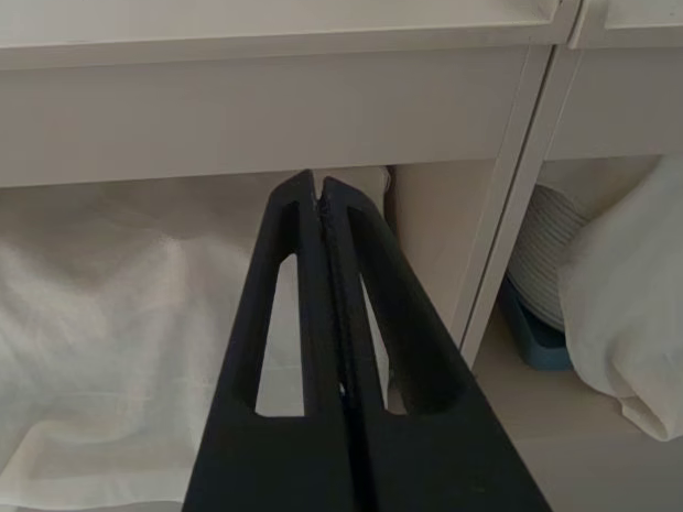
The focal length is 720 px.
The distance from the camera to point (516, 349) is 88 centimeters.
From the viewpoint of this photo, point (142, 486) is 72 centimeters away.
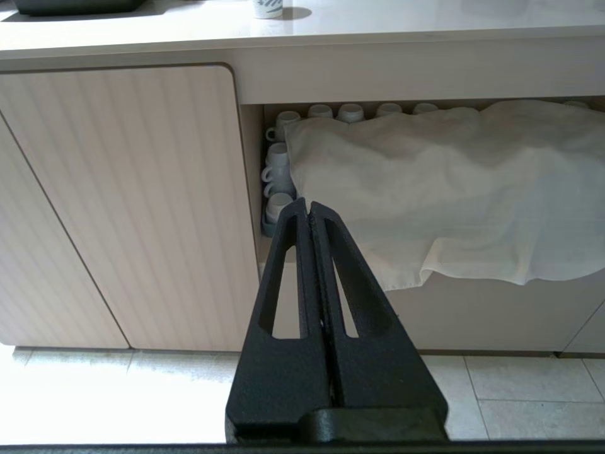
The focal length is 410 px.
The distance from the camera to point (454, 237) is 93 centimeters.
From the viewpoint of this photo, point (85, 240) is 86 centimeters away.
